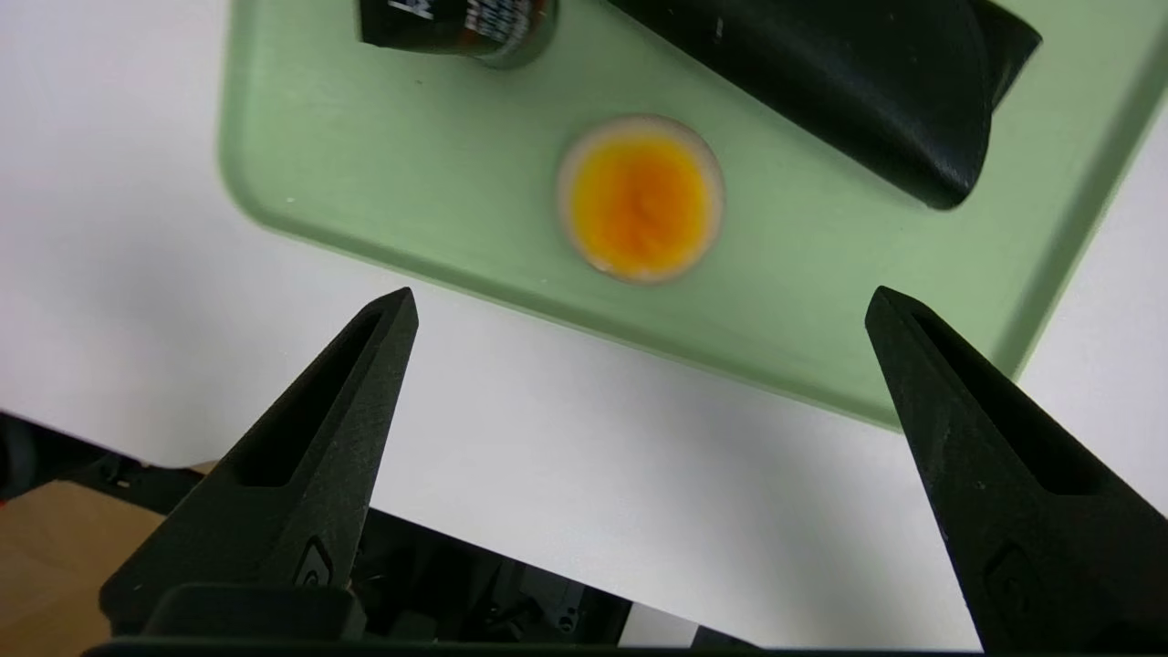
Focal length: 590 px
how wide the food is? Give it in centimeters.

approximately 6.9 cm

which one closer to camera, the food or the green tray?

the food

